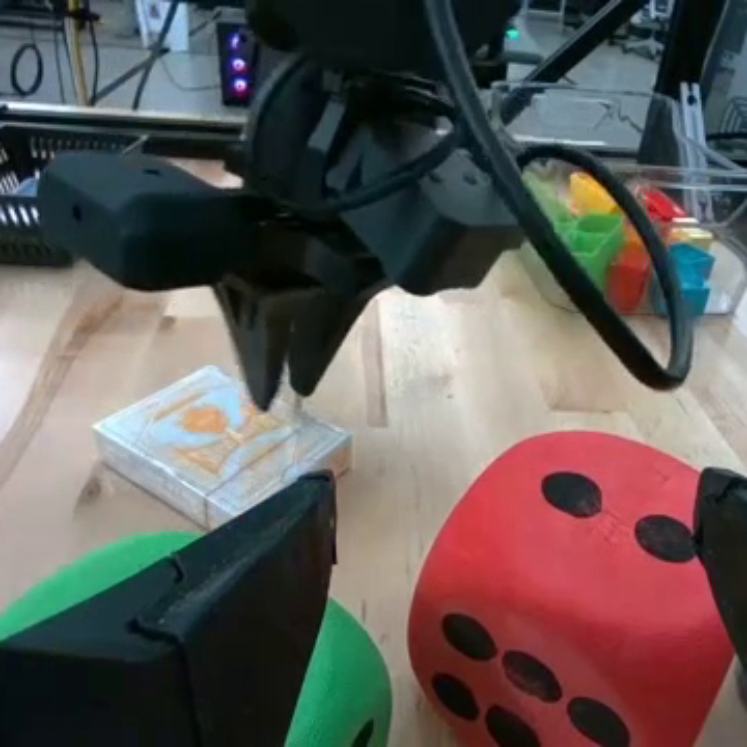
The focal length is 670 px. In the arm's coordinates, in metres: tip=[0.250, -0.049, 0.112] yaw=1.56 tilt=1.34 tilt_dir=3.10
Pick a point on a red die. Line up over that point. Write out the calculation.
Red die: at (575, 577)
Where the gripper would land: below the image
Offset right in the image ≈ 0.024 m
Offset up in the image ≈ 0.029 m
Image right, in the arm's axes = (cos(yaw), sin(yaw)) = (cos(1.56), sin(1.56)) = (0.011, 1.000)
Image up, in the arm's axes = (-sin(yaw), cos(yaw)) = (-1.000, 0.011)
Move = offset right · image right + offset up · image up = 0.024 · (0.011, 1.000) + 0.029 · (-1.000, 0.011) = (-0.029, 0.024) m
Goal = tip + move = (0.250, -0.049) + (-0.029, 0.024) = (0.221, -0.025) m
Distance to move = √((-0.029)² + 0.024²) = 0.038 m
Lined up to begin with (within 0.02 m)? 0.038 ≥ 0.02, so no
